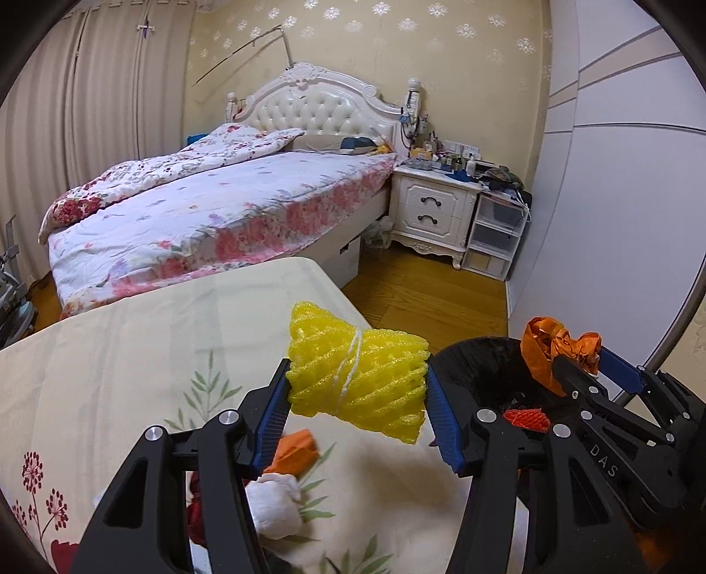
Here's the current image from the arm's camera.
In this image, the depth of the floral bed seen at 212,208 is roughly 63.1 centimetres.
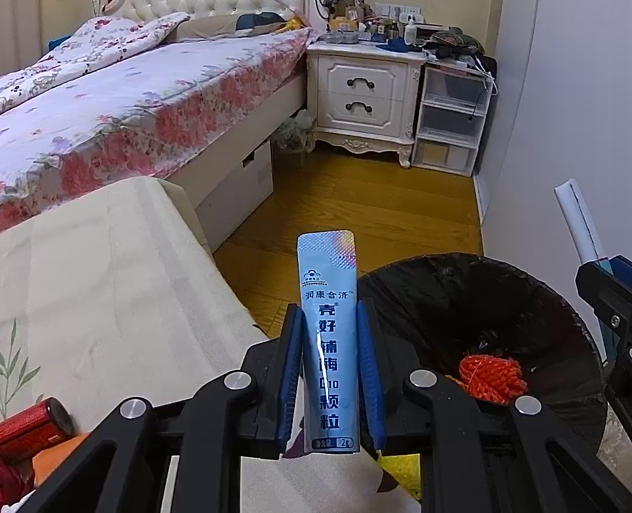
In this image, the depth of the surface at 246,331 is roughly 19.3 centimetres.
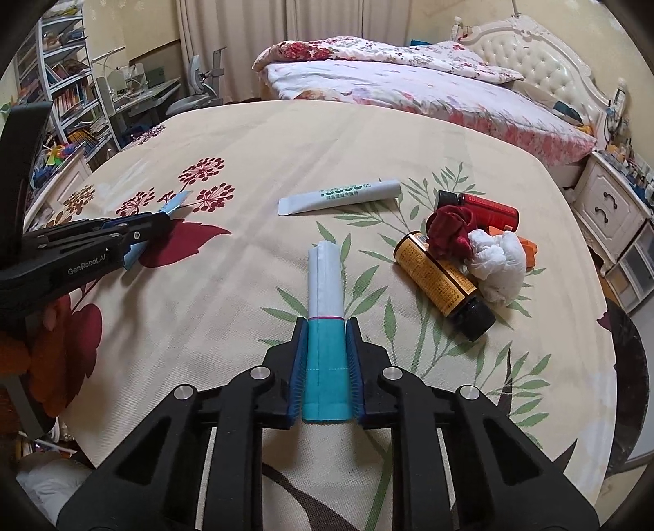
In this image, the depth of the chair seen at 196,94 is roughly 164.6 centimetres.
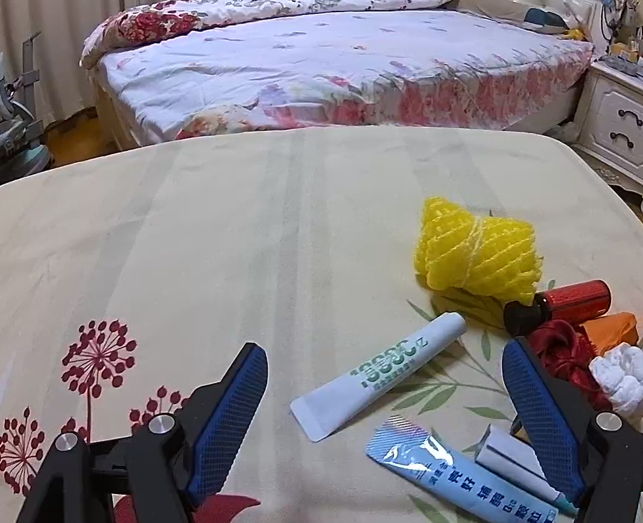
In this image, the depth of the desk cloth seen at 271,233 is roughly 25.6 centimetres.
